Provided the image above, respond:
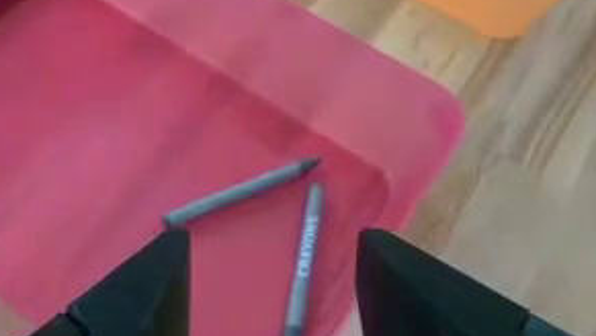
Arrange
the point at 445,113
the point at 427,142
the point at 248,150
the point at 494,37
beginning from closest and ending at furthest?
the point at 445,113 → the point at 427,142 → the point at 248,150 → the point at 494,37

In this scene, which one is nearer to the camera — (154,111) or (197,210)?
(197,210)

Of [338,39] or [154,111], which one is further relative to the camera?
[154,111]

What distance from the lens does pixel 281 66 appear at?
35.8 centimetres

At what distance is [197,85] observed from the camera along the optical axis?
1.195ft

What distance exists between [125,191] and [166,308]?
0.26 metres

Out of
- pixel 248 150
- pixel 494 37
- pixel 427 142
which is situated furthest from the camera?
pixel 494 37

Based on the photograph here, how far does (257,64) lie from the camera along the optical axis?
36.9cm

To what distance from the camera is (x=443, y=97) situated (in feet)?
0.99

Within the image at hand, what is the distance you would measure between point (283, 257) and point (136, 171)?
0.09 meters

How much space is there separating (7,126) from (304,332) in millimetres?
182

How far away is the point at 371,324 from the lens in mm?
99

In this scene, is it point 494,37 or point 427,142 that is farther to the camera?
point 494,37

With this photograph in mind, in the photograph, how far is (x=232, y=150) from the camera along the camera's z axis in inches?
13.66

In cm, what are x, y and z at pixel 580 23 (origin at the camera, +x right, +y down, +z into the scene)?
(18.0, -9.3, 44.4)

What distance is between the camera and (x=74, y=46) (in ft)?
1.19

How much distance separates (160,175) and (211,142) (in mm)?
33

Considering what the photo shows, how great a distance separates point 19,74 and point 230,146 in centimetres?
12.2

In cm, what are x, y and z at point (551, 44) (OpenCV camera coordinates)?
(15.6, -7.8, 42.9)

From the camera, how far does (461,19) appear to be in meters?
0.43

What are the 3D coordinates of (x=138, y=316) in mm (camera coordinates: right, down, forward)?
(-18, 16, 72)

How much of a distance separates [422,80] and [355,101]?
4.6cm

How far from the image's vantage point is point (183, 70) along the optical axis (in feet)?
1.21
